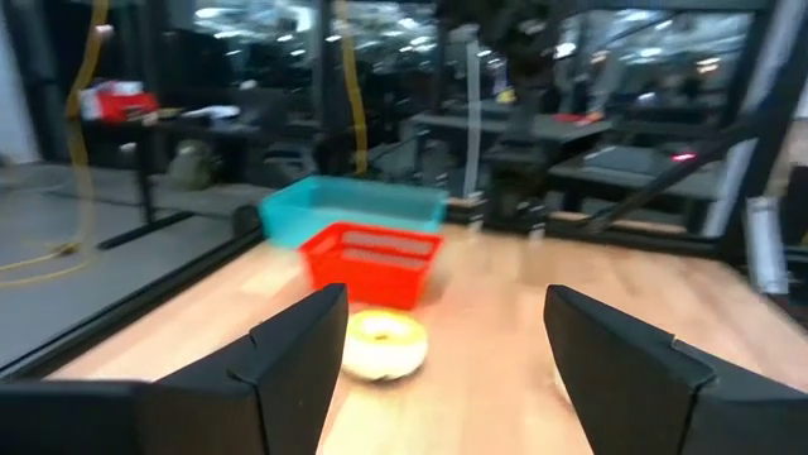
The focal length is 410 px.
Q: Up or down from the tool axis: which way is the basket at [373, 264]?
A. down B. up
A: A
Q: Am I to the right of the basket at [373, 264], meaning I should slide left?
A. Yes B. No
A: A
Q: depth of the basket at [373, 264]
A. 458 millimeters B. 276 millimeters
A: A
